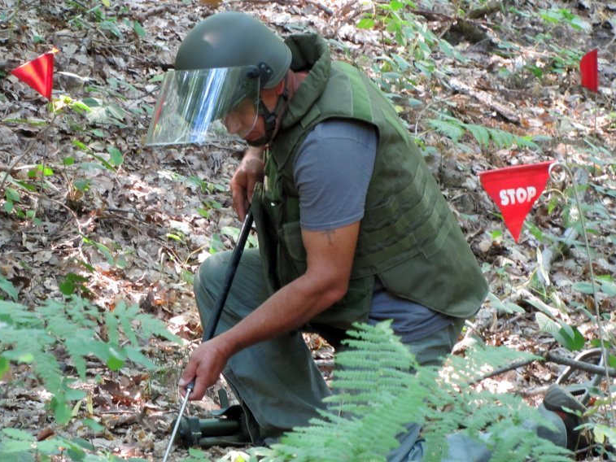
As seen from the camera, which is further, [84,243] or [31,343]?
[84,243]

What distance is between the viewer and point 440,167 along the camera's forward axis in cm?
1315

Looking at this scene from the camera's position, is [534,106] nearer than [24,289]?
No

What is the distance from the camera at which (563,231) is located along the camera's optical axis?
1278cm

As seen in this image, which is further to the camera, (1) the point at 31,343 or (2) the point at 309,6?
(2) the point at 309,6

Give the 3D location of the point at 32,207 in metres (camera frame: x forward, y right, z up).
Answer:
(10.06, -1.68, 0.15)

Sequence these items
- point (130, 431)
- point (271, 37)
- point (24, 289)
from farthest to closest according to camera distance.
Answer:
point (24, 289)
point (130, 431)
point (271, 37)

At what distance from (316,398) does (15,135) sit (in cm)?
401

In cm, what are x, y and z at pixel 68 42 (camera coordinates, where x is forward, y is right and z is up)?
(1314, -190, 150)

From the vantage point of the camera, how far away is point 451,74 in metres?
16.7

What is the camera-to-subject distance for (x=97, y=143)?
11.4 m

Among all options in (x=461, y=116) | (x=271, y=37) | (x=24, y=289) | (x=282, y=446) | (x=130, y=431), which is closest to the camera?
(x=282, y=446)

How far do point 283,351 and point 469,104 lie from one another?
805 cm

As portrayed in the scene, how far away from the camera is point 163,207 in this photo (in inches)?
433

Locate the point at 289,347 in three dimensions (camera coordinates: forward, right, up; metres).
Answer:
(7.73, -0.09, -0.55)

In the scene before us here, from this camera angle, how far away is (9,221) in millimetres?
9800

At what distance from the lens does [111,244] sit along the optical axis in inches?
390

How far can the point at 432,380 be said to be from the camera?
371 centimetres

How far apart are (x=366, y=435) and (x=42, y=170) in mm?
7033

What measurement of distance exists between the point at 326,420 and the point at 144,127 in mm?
5385

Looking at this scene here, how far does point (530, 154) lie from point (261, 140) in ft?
26.7

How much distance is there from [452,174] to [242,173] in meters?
5.32

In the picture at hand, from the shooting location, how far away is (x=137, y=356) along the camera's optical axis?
169 inches
